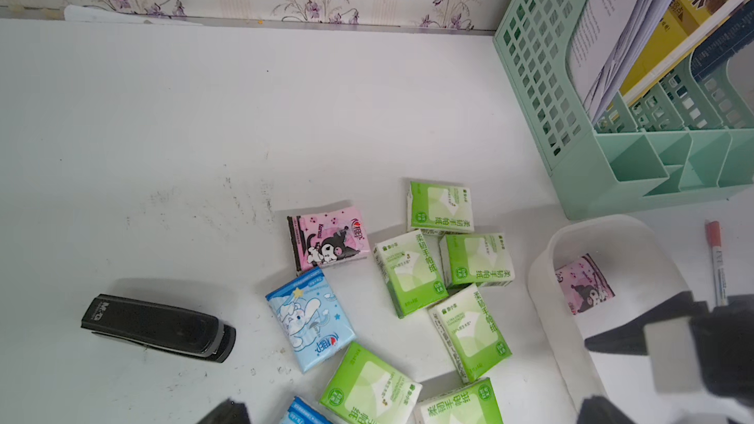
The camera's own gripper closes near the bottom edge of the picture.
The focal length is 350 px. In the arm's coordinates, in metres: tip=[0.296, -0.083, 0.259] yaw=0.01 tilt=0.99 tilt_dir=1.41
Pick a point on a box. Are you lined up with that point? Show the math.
Box: pixel (403, 257)
Going straight down, the gripper lands at: (346, 418)
Gap right in the image ≈ 0.044 m
Gap up in the image ≈ 0.137 m
Image right, in the arm's axes = (cos(yaw), sin(yaw)) = (cos(0.01), sin(0.01)) = (1.000, 0.010)
Image up, in the arm's axes = (-sin(yaw), cos(yaw)) = (-0.010, 1.000)
Move = gap right × image right + gap up × image up = 0.044 × (1.000, 0.010) + 0.137 × (-0.010, 1.000) = (0.043, 0.137) m
Target = tip + move = (0.296, -0.083) + (0.043, 0.137) = (0.339, 0.054) m
Length of the move = √(0.043² + 0.137²) = 0.144 m
Lined up (within 0.02 m)? 0.144 ≥ 0.02, so no
